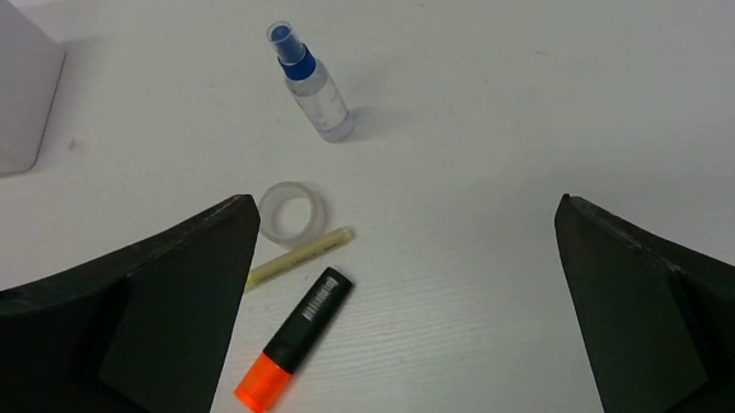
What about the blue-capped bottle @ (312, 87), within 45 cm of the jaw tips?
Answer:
yes
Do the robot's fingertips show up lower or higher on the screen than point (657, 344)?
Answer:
higher
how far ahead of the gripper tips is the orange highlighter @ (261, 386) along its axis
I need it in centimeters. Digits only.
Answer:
1
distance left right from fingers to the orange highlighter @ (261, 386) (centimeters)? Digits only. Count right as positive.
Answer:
-9
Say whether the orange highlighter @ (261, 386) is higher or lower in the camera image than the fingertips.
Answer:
lower
